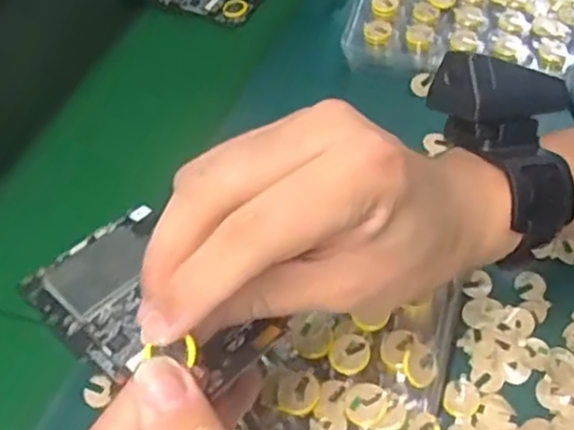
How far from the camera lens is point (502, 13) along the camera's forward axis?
0.482 metres

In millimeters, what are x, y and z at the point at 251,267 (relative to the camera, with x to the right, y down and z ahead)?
(-10, 17, 234)

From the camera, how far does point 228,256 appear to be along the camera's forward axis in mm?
233

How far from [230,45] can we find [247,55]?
0.017 m

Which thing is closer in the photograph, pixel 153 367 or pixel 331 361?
pixel 153 367

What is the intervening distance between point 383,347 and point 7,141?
91.3cm

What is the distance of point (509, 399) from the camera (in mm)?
360

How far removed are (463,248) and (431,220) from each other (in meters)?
0.036

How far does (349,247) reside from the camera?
0.835 ft

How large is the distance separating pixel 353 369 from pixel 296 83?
0.302 m

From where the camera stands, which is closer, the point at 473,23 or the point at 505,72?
the point at 505,72

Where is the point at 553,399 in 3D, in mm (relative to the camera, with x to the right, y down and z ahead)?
(139, 96, 353)

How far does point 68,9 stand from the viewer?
3.388ft

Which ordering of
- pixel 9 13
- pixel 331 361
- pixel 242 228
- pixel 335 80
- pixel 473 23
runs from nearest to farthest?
pixel 242 228 < pixel 331 361 < pixel 473 23 < pixel 335 80 < pixel 9 13

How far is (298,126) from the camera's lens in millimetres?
246

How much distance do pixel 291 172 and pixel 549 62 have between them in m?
0.297

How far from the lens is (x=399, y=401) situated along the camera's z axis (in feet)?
1.087

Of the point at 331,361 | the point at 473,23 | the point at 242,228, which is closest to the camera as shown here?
the point at 242,228

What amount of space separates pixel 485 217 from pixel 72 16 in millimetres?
885

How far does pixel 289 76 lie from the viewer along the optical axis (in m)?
0.579

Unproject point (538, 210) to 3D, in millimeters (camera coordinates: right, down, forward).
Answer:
(113, -2, 300)

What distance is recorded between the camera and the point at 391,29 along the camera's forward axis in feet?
1.608
